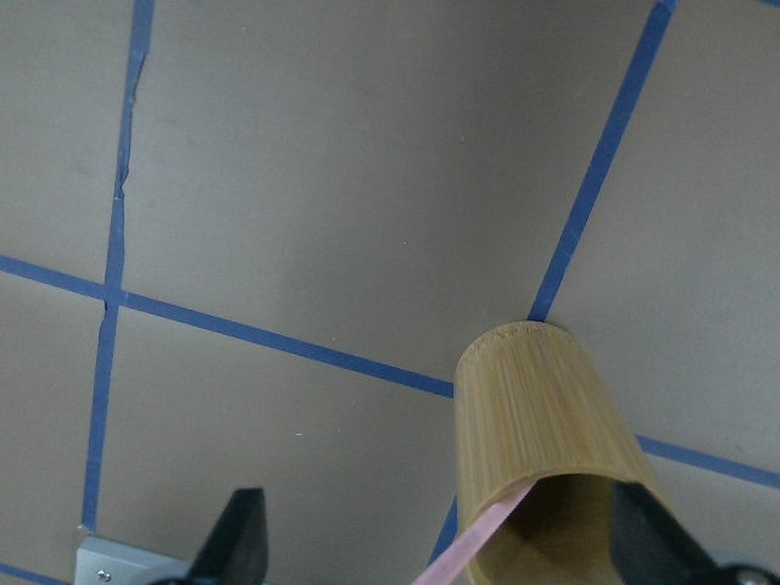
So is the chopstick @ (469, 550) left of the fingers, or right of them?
Right
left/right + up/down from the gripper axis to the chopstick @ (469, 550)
12 millimetres to the right and 23 millimetres down
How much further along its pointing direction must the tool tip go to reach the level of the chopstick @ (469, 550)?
Roughly 12 millimetres
